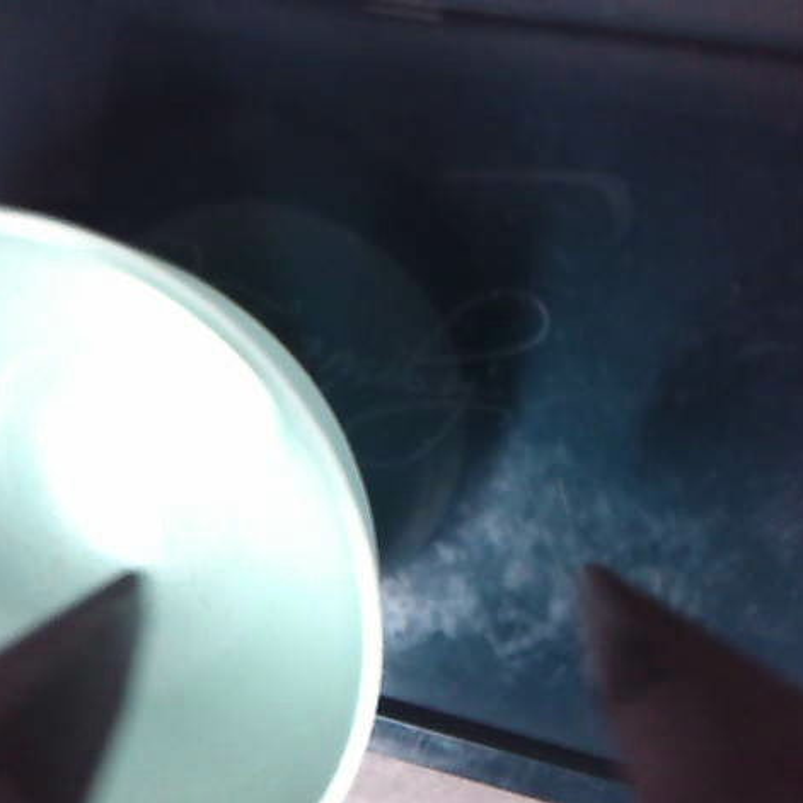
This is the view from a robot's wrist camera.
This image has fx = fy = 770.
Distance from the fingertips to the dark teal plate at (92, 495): 7.0 centimetres.
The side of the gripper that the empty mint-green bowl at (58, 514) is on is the left.
